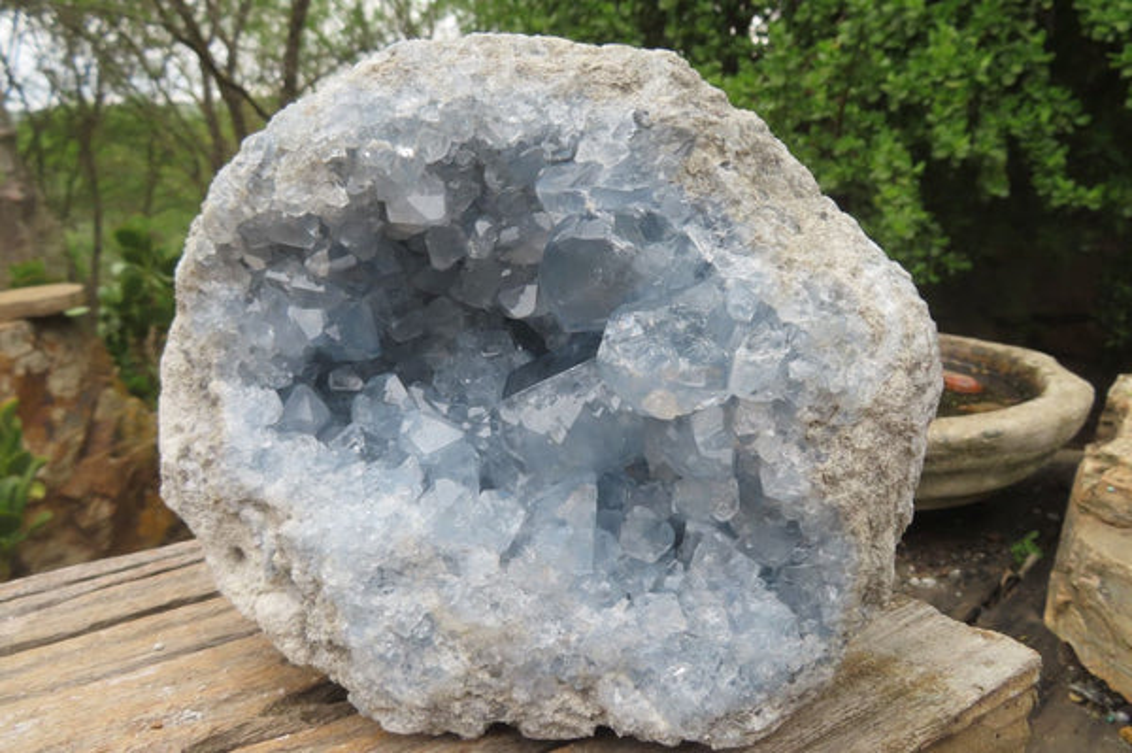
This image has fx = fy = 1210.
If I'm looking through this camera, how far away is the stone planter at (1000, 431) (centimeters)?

about 112.5 centimeters

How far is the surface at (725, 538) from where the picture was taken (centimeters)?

about 72.7 centimeters

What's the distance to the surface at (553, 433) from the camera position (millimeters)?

about 735 millimeters

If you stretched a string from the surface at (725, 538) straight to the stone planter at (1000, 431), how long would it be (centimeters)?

about 50.5 centimeters

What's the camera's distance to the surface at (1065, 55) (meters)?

about 1.525 meters

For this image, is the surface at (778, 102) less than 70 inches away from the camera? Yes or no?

yes

